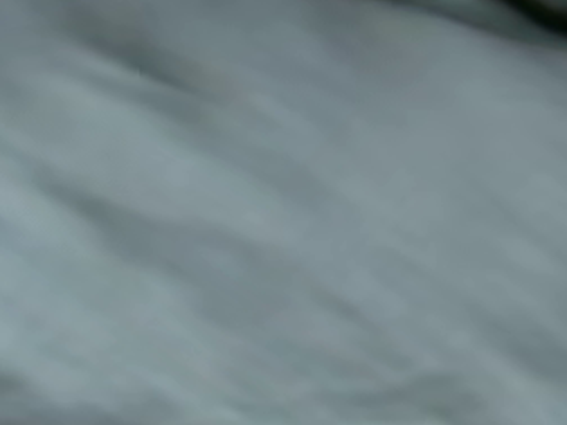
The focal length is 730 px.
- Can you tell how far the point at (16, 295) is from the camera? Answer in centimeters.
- 26.2 cm.
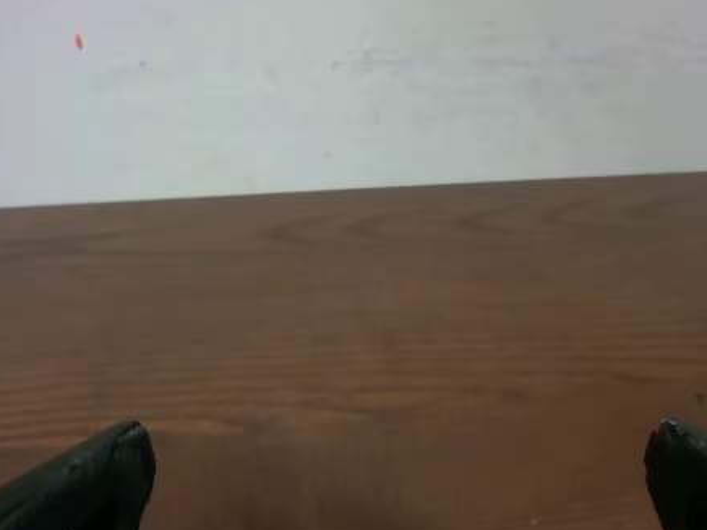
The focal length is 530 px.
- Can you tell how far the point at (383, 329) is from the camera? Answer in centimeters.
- 39.5 cm.
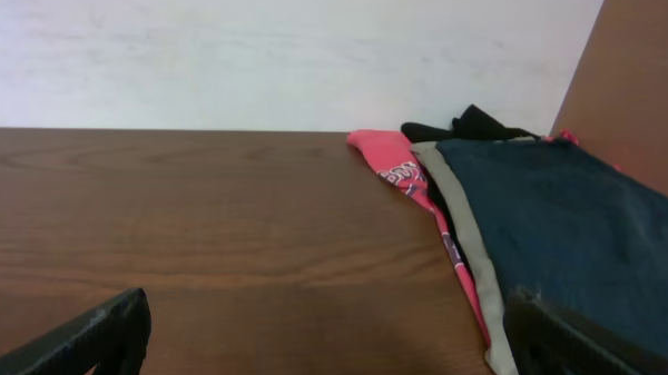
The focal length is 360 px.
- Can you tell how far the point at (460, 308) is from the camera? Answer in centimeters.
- 31.8 cm.
